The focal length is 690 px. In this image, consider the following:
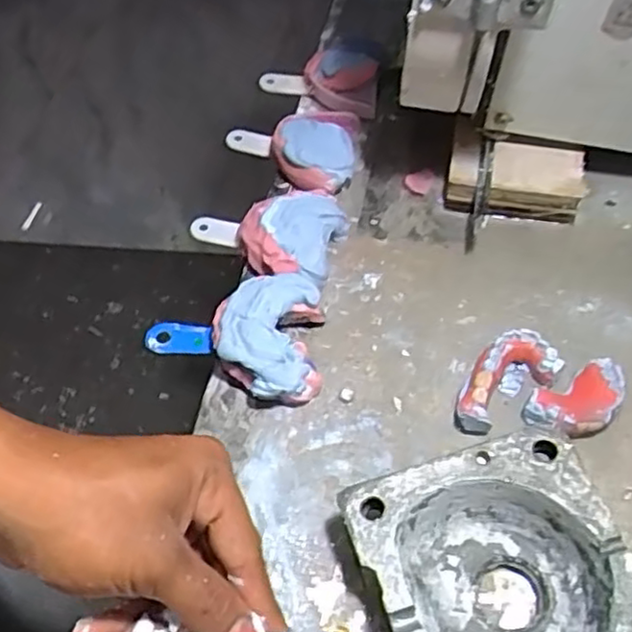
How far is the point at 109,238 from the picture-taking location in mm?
1672

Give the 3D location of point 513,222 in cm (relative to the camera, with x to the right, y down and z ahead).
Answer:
(13.1, -6.2, 46.1)

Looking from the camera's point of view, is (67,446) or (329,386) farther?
(329,386)

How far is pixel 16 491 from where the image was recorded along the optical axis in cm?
26.9

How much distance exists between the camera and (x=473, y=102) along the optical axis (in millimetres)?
423

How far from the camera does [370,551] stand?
0.318 metres

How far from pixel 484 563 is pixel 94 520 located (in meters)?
0.188

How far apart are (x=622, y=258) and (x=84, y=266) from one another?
135.0 cm

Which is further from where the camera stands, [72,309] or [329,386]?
[72,309]

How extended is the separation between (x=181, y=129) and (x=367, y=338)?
62.37 inches

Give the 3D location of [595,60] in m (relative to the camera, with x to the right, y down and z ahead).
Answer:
(0.162, -0.148, 0.403)

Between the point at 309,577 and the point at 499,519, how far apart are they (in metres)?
0.099

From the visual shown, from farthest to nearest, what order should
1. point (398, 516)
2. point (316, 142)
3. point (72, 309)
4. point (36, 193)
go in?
point (36, 193) > point (72, 309) > point (316, 142) > point (398, 516)

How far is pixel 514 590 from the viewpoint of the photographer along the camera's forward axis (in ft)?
1.115

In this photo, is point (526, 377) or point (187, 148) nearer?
point (526, 377)

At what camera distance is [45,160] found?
196.5 centimetres

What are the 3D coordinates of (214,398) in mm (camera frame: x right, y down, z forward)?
(-59, 48, 407)

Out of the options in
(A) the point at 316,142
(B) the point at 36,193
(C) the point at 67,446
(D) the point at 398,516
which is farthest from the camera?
(B) the point at 36,193

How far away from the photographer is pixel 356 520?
1.062ft

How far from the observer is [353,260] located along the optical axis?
456mm

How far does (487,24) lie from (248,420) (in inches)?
9.66

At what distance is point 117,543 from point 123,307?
1.282m

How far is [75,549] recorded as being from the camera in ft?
0.875
